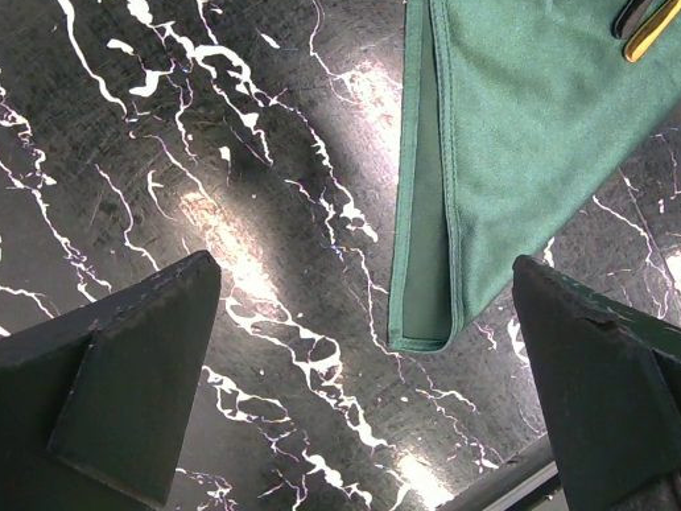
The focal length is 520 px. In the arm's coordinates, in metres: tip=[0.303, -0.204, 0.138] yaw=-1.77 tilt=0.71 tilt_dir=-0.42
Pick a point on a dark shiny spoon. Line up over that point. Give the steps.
Dark shiny spoon: at (630, 19)
Going straight down, the gripper lands at: (326, 193)
Error right in the image ≈ 0.166 m
Error up in the image ≈ 0.095 m
Image right, in the arm's axes = (cos(yaw), sin(yaw)) = (cos(-1.77), sin(-1.77)) = (-0.198, -0.980)
Image up, in the arm's axes = (-sin(yaw), cos(yaw)) = (0.980, -0.198)
Move = error right × image right + error up × image up = 0.166 × (-0.198, -0.980) + 0.095 × (0.980, -0.198) = (0.060, -0.181) m
New position = tip + move = (0.303, -0.204) + (0.060, -0.181) = (0.363, -0.385) m
Distance to move = √(0.060² + (-0.181)²) = 0.191 m
Lined up to begin with (within 0.02 m)? 0.191 ≥ 0.02, so no
